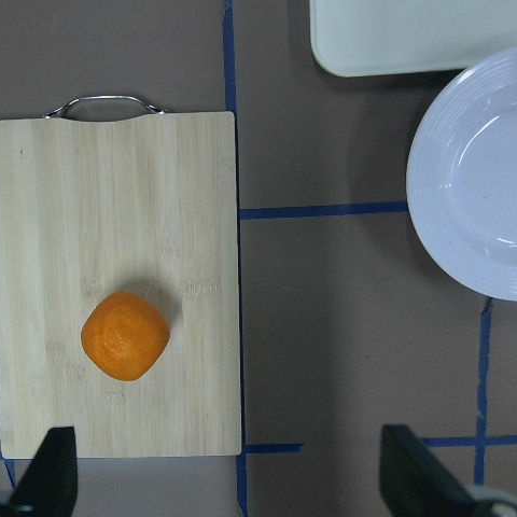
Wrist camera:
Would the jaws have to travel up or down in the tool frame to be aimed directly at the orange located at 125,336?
down
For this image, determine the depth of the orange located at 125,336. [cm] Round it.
42 cm
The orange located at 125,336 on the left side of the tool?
yes
